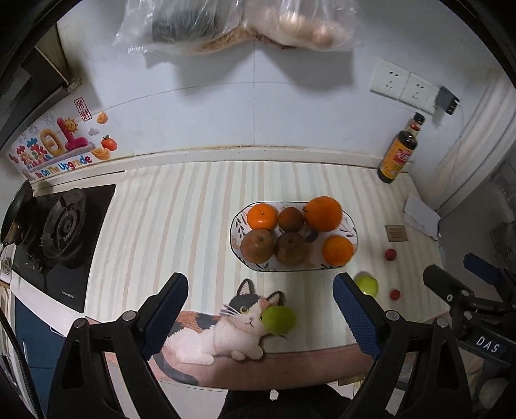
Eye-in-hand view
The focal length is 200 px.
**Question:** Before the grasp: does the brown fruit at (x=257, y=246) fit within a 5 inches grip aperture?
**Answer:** yes

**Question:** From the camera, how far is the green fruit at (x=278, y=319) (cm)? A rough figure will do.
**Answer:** roughly 30 centimeters

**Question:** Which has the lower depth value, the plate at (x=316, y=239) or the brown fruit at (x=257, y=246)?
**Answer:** the brown fruit

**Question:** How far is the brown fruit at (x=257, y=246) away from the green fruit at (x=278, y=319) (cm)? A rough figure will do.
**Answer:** roughly 13 centimeters

